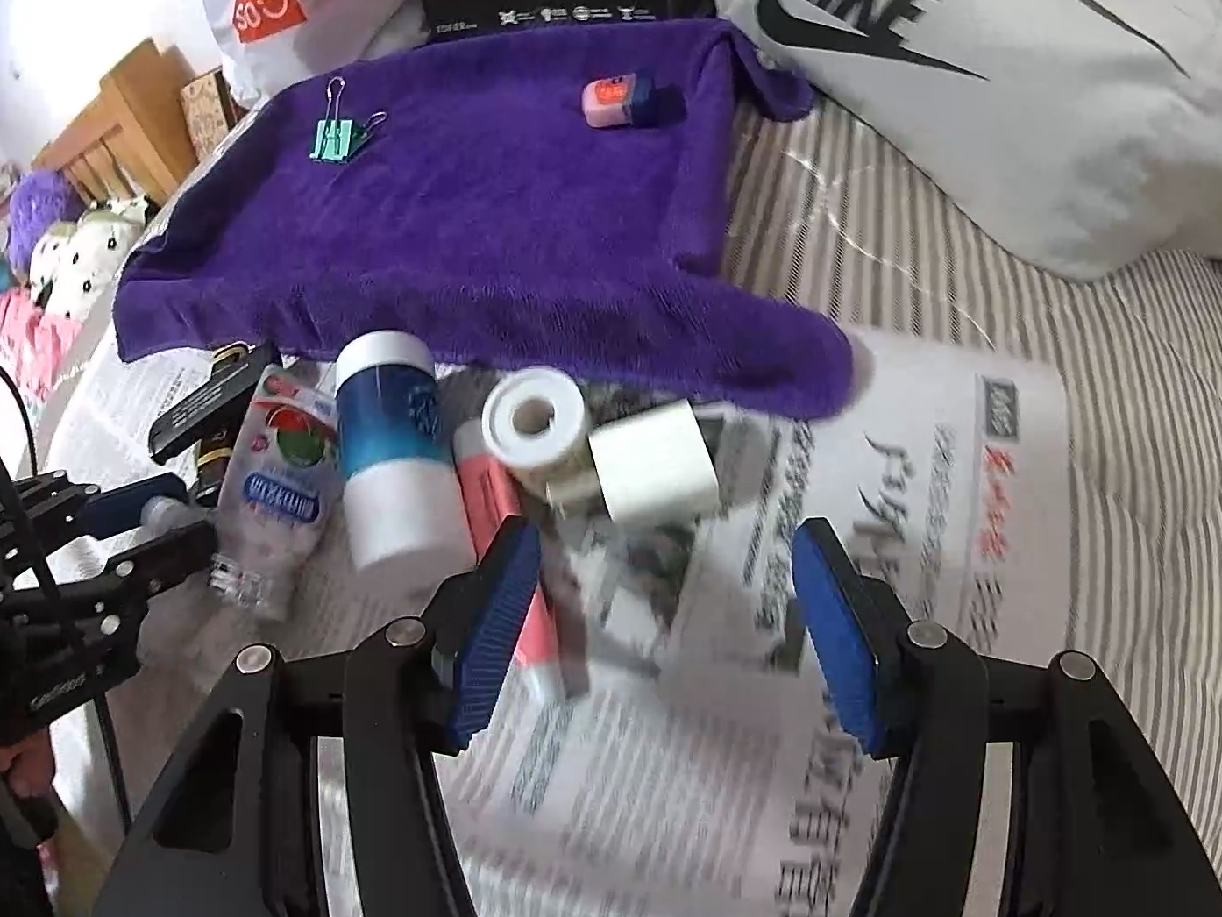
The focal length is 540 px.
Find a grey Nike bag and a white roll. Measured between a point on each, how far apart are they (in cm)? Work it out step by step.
Grey Nike bag: at (988, 60), depth ≈ 14.7 cm
White roll: at (657, 472), depth ≈ 13.1 cm
Offset across the image ≈ 18.9 cm
Depth offset = 14.7 - 13.1 = 1.6 cm
Distance = sqrt(offset across the image^2 + depth offset^2) = sqrt(18.9^2 + 1.6^2) = 19.0 cm
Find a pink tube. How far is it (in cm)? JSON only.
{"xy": [486, 488], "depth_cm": 14.7}
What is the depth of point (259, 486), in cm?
12.9
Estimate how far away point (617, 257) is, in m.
0.198
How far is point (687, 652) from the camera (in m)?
0.130
